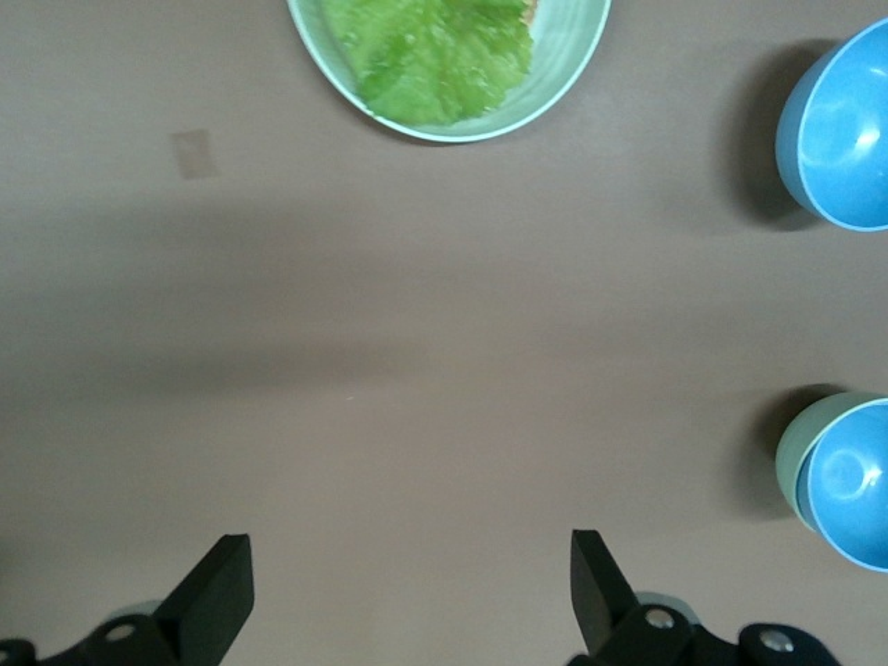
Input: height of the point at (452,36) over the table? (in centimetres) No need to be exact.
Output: 3 cm
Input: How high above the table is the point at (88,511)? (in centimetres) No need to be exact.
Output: 0 cm
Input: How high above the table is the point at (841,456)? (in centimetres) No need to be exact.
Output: 2 cm
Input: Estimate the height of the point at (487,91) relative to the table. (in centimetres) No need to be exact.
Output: 4 cm
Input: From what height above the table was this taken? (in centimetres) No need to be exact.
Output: 39 cm
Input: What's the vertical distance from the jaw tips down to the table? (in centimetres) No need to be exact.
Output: 25 cm
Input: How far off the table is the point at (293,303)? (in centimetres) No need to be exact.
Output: 0 cm
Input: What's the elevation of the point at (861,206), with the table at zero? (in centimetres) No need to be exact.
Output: 4 cm
